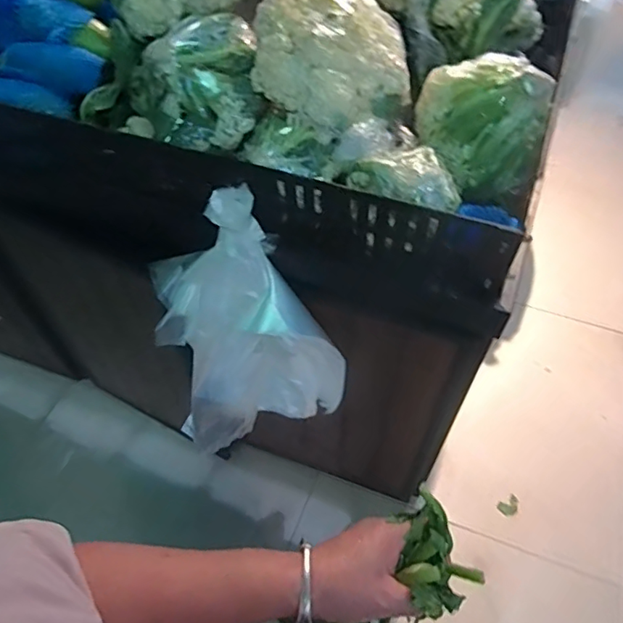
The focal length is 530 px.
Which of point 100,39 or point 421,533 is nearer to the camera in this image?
point 421,533

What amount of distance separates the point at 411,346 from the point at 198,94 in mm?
484

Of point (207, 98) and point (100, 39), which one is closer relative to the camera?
point (207, 98)

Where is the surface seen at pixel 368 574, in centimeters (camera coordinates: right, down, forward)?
(4.1, 19.0, 37.3)

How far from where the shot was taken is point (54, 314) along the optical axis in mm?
1370

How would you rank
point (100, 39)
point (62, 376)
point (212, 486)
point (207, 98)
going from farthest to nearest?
point (62, 376) → point (212, 486) → point (100, 39) → point (207, 98)

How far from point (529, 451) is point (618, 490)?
24.9 cm

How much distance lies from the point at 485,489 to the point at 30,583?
137.5 centimetres

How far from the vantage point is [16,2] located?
2.734 ft

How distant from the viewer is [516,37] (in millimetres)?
912

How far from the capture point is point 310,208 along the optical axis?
2.408 feet

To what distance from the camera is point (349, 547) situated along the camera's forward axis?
0.388m

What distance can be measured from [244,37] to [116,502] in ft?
3.943

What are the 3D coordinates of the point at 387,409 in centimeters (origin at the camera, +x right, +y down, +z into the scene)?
(14.5, 18.9, 100.0)

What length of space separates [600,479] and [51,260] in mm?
1493

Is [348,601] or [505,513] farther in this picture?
[505,513]

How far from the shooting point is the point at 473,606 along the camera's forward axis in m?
1.274

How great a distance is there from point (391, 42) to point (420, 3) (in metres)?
0.175

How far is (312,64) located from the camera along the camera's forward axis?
0.724 metres

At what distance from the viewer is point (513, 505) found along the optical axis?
54.25 inches

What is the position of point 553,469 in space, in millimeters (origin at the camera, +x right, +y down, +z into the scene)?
(695, 457, 1488)

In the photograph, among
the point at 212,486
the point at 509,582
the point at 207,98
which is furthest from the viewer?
the point at 212,486

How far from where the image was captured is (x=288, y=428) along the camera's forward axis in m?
1.380
